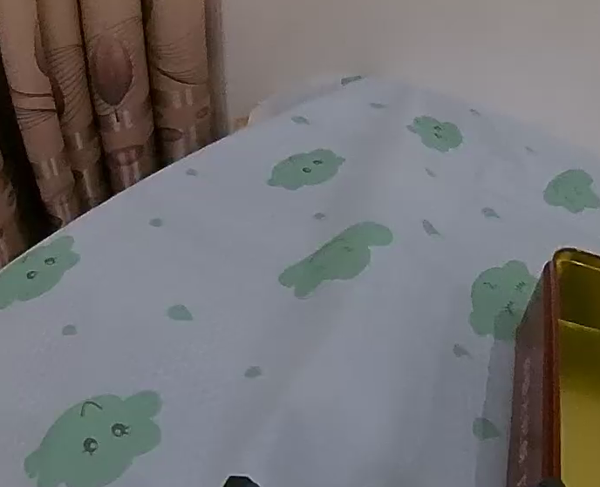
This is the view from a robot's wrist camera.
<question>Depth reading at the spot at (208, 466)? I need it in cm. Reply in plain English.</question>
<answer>18.9 cm or so.</answer>
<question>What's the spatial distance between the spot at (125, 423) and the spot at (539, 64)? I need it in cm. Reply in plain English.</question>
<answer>42.8 cm or so.</answer>
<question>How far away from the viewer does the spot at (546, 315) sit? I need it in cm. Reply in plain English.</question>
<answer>19.7 cm from the camera.</answer>
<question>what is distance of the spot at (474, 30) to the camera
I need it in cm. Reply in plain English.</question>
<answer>About 45.0 cm from the camera.</answer>
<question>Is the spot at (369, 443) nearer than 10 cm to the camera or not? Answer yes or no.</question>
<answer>No</answer>
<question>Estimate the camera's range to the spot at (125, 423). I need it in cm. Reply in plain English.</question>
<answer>That's 20.5 cm.</answer>
